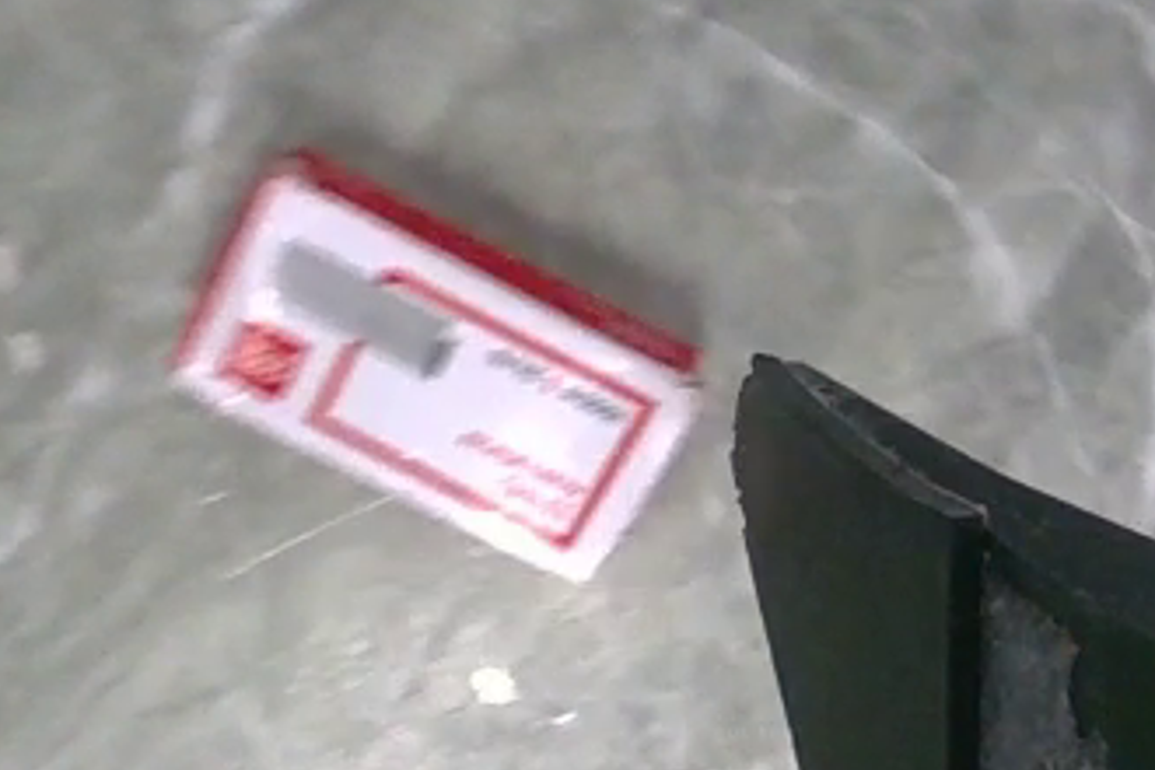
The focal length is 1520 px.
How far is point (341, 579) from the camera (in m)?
0.248
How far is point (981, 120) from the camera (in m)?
0.218
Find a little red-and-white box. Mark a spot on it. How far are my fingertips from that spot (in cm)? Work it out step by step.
Where the fingertips would meet: at (294, 401), depth ~ 14.9 cm
Little red-and-white box: at (393, 348), depth ~ 22.1 cm
Ahead = object depth - fingertip depth = 22.1 - 14.9 = 7.2 cm
Right of the fingertips ~ 1.2 cm
Down from the fingertips ~ 0.1 cm
Distance = sqrt(ahead**2 + right**2 + down**2) = sqrt(7.2**2 + 1.2**2 + 0.1**2) = 7.3 cm
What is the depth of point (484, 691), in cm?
24.9
